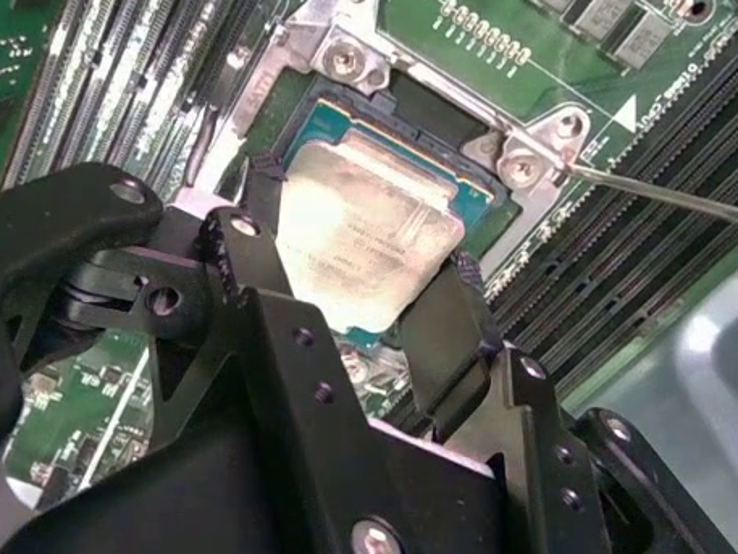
### Where along the depth axis is the spot at pixel x=181, y=372, counting from the camera? Tell me briefly.
From the lens, the spot at pixel x=181, y=372 is about 103mm away.

### distance camera the spot at pixel x=483, y=110
Tell me briefly.
The spot at pixel x=483, y=110 lies at roughly 141mm from the camera.

### The spot at pixel x=257, y=354 — depth? Tell me briefly.
In this image, the depth of the spot at pixel x=257, y=354 is roughly 80mm.

### Please report the distance between the lens and the spot at pixel x=306, y=125. Tell me briefly.
The distance from the camera to the spot at pixel x=306, y=125 is 133mm.

### Would you say the spot at pixel x=625, y=407 is behind the spot at pixel x=716, y=49, depth-wise, from the camera's view? Answer yes or no.
yes

### Quick check: how far is the spot at pixel x=483, y=110 from the spot at pixel x=181, y=372? Tell me briefly.
The distance from the spot at pixel x=483, y=110 to the spot at pixel x=181, y=372 is 84mm.

